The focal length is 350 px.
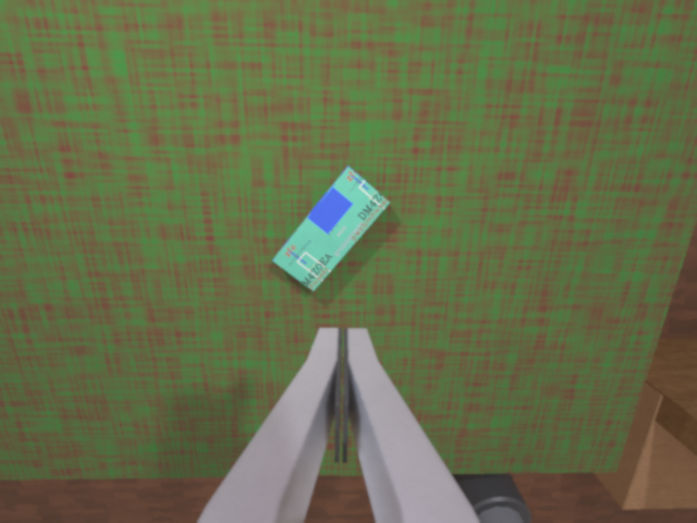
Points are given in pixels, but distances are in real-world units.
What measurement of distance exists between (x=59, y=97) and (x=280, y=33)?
19.7cm

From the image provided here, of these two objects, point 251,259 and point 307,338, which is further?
point 307,338

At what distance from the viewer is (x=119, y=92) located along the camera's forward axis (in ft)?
0.98

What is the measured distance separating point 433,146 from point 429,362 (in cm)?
22.8

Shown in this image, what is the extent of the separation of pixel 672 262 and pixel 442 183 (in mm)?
257

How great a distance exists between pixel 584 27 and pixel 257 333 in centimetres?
40.9

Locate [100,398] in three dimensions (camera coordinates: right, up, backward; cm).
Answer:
(-27.6, -15.3, -39.3)

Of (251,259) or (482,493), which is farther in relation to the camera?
(482,493)

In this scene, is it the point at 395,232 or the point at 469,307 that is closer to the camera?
the point at 395,232

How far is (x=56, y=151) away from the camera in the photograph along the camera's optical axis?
1.028ft

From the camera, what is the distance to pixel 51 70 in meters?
0.29

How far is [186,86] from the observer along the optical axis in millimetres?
300

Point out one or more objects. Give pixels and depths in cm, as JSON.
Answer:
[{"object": "box", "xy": [331, 229], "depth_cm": 31.8}]

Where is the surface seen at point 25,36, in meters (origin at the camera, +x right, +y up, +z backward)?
(-0.262, 0.183, -0.286)

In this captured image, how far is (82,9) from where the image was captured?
0.28 meters

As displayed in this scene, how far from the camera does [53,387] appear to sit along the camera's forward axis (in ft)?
1.27

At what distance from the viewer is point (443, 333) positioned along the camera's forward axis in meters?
0.38

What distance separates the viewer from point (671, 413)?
1002 millimetres
